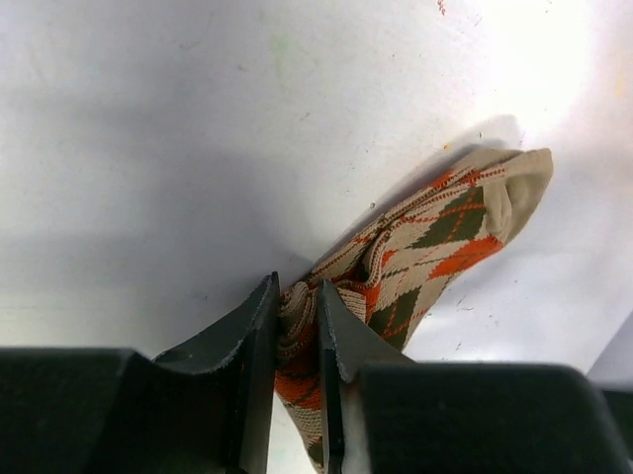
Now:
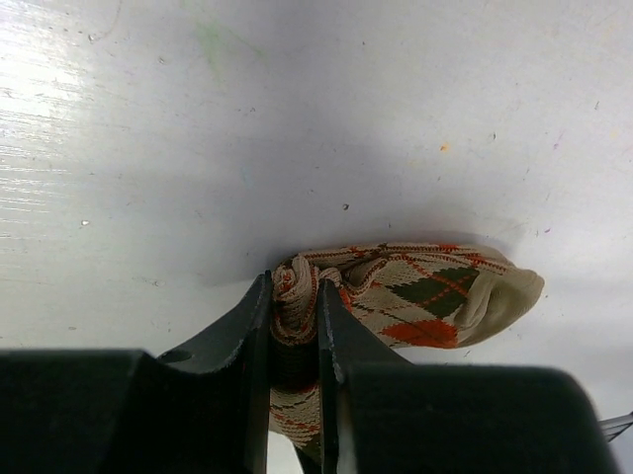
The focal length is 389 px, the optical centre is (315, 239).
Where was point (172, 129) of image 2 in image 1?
[241, 134]
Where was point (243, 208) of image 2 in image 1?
[292, 211]
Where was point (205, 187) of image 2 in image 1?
[262, 190]
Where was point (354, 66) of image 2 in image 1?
[385, 75]
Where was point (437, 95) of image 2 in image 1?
[442, 99]
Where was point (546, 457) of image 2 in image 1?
on the gripper
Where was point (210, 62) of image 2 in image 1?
[278, 71]
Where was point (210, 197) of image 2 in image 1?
[265, 201]
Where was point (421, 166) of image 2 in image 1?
[429, 163]
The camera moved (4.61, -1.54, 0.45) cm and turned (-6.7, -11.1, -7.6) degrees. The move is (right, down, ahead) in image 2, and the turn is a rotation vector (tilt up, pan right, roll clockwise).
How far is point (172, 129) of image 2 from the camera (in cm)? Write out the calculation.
Same point in image 1: (241, 134)
Lens distortion: small
Corrected for the turn = (241, 134) rotated by (6.7, 11.1, 7.6) degrees = (334, 81)
Disparity in x = 334 − 172 = 162 px
Pixels from centre = 334 − 315 = 19 px
Depth = (focal length × move right − pixels from centre × move ahead) ÷ disparity = (389 × 4.61 − 19 × 0.45) ÷ 162 = (1793.29 − 8.55) ÷ 162 = 1784.74 ÷ 162 = 11.0 cm
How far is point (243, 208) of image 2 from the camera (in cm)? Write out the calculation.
Same point in image 1: (292, 211)
Lens distortion: small
Corrected for the turn = (292, 211) rotated by (6.7, 11.1, 7.6) degrees = (375, 166)
Disparity in x = 375 − 243 = 132 px
Pixels from centre = 375 − 315 = 60 px
Depth = (focal length × move right − pixels from centre × move ahead) ÷ disparity = (389 × 4.61 − 60 × 0.45) ÷ 132 = (1793.29 − 27) ÷ 132 = 1766.29 ÷ 132 = 13.4 cm
